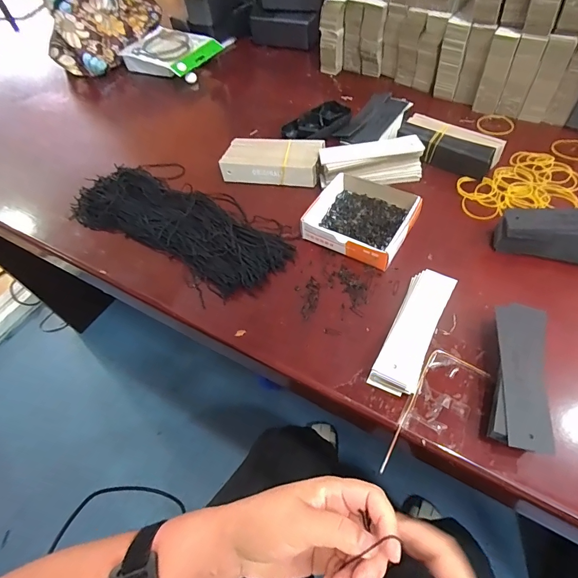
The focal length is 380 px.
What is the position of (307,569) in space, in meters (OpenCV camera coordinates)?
(0.014, 0.210, 0.279)

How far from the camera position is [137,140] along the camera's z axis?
2.823 ft

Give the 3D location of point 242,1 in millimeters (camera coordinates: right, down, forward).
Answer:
(-92, -576, 761)

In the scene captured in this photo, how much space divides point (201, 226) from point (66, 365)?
3.259ft

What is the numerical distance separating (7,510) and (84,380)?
35.8 centimetres

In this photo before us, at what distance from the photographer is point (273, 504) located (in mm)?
267

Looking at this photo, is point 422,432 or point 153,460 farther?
point 153,460

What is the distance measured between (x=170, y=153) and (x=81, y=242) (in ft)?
1.412

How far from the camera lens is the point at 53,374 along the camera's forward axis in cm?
118.2

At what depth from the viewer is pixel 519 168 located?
48.0 cm

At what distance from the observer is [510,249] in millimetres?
400

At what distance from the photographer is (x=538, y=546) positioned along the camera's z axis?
30.99 inches

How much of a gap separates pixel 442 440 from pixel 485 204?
0.976 ft

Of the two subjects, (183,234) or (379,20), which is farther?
(379,20)

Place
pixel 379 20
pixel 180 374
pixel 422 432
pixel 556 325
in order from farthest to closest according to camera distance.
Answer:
pixel 180 374 → pixel 379 20 → pixel 556 325 → pixel 422 432

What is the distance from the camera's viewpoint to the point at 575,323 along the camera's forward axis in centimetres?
35.8

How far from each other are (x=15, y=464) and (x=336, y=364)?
1.148m

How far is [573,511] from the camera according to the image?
273 mm

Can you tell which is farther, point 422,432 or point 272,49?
point 272,49

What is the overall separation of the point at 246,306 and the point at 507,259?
29.2 cm

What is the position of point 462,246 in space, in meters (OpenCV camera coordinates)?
(0.198, -0.048, 0.417)

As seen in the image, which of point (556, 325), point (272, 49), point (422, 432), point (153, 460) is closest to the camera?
point (422, 432)

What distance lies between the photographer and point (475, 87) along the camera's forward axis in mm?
557
